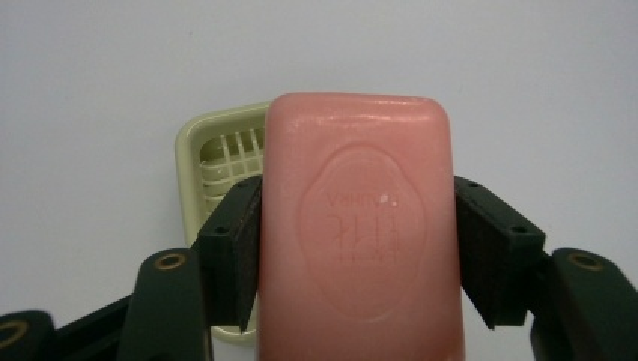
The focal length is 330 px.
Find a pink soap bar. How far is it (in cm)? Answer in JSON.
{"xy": [360, 274], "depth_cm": 7.7}
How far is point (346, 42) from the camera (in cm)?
25.9
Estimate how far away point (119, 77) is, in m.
0.232
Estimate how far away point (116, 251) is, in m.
0.180
